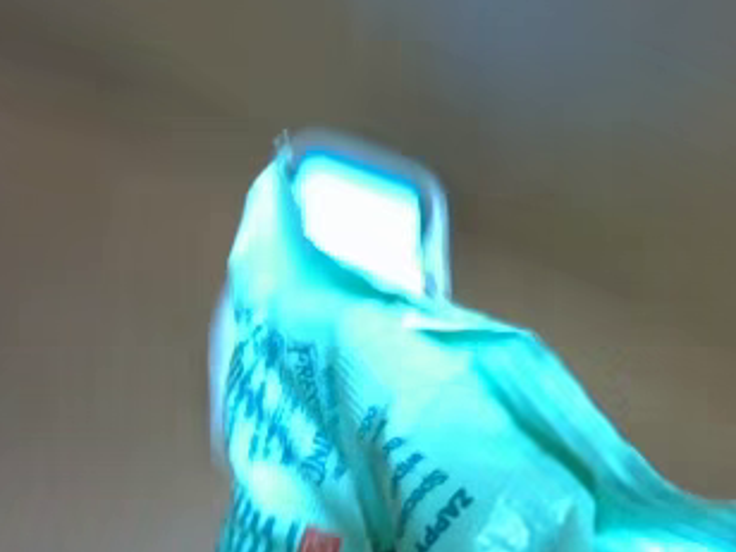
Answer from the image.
Prompt: How much distance separates the camera from point [25, 471]?
Response: 39 centimetres

Prompt: How much distance separates the camera from point [600, 381]?
Response: 44 centimetres

Prompt: How much distance separates the camera from point [720, 500]?
Response: 41 centimetres

Prompt: How much distance separates the camera from point [51, 151]?
Response: 49 centimetres

